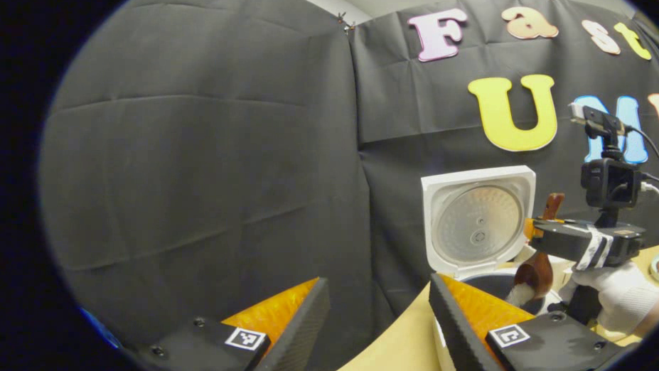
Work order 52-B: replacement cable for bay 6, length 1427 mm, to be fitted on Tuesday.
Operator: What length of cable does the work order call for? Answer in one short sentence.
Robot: The work order calls for a cable 1427 mm long.
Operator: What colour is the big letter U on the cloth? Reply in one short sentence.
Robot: The letter U is yellow.
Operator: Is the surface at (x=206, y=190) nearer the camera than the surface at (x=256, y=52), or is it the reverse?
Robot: the surface at (x=206, y=190)
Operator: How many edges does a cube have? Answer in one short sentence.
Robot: A cube has twelve edges.
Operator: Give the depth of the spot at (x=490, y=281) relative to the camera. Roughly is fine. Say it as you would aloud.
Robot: thirty-eight centimetres
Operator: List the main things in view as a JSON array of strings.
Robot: ["dark cloth backdrop", "cut-out letters", "appliance with open lid", "hand-held gripper", "small camera", "gloved hand", "table"]
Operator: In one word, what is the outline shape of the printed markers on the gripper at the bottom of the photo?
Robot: Square
